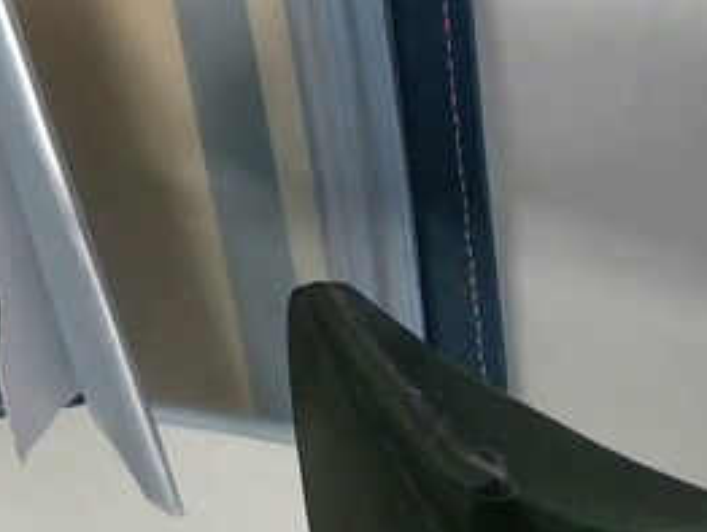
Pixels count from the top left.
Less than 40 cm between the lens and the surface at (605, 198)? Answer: Yep
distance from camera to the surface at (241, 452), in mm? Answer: 226 mm
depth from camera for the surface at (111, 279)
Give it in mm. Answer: 196 mm
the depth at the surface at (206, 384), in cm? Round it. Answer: 21 cm
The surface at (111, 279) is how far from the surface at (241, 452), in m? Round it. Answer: 0.05 m
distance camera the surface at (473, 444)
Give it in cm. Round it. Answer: 9 cm
